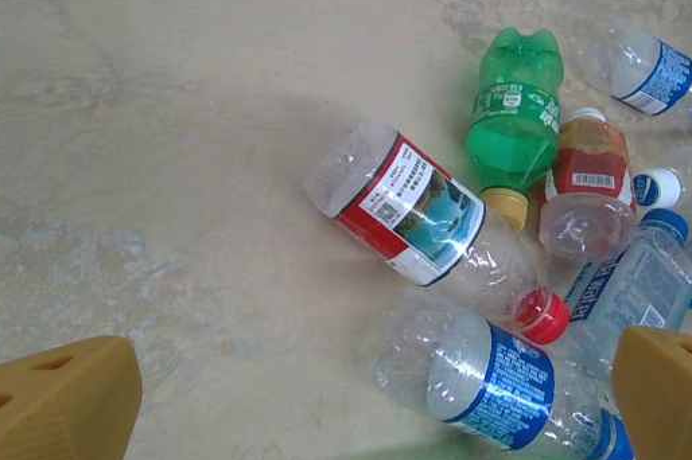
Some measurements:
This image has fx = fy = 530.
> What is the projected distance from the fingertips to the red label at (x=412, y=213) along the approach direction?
16.4 cm
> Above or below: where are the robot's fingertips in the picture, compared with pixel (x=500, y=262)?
below
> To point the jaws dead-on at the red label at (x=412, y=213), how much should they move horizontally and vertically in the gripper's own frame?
2.2 cm right and 7.1 cm down
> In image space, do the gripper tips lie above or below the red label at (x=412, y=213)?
below
